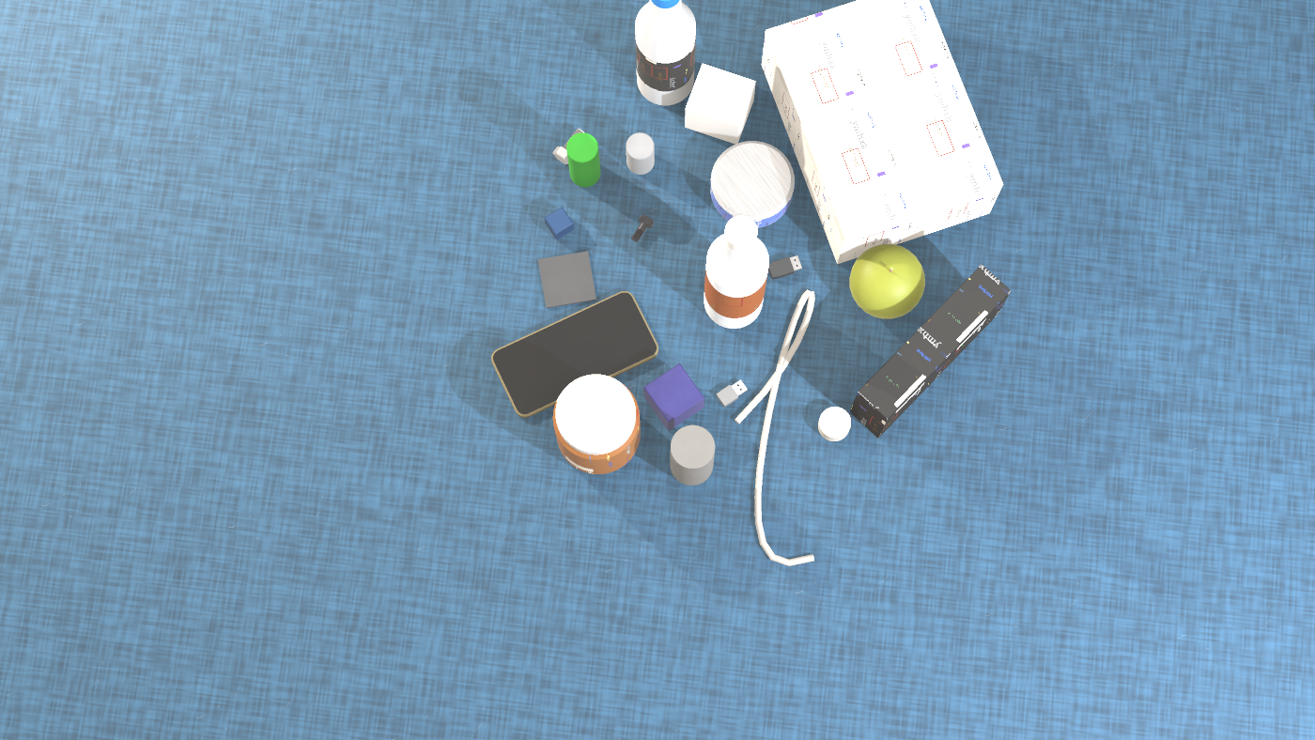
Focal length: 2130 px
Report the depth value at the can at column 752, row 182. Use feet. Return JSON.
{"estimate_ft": 7.1}
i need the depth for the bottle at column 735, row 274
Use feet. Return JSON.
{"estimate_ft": 6.5}
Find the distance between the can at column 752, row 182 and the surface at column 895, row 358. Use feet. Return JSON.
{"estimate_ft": 0.8}
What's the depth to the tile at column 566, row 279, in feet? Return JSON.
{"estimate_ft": 7.1}
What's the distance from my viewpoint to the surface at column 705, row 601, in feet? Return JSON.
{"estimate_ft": 6.8}
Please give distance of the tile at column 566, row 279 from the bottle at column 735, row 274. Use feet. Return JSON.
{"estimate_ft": 0.8}
